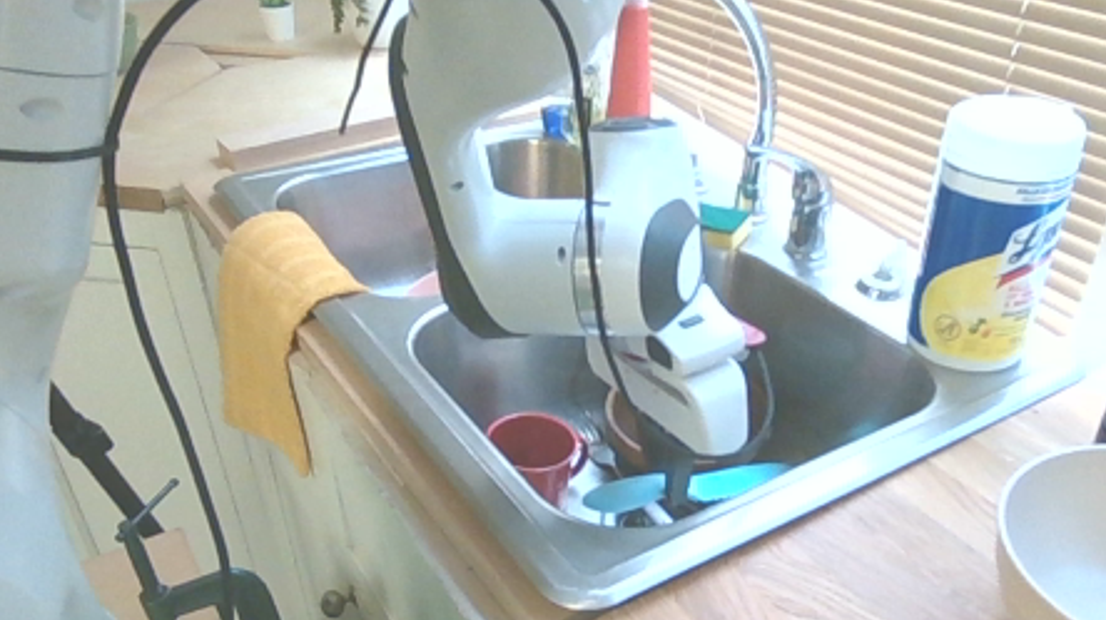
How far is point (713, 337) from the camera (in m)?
0.745
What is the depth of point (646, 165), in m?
0.682
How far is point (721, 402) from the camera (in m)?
0.752
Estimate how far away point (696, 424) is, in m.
0.772
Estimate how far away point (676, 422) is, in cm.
80.1
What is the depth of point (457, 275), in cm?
68.5
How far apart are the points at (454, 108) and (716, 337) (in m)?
0.274
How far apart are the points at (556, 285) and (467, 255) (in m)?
0.069
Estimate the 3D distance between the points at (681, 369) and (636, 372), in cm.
10.5
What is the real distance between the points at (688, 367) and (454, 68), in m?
0.295
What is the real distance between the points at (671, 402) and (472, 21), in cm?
38.0
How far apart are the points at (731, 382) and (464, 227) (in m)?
0.234
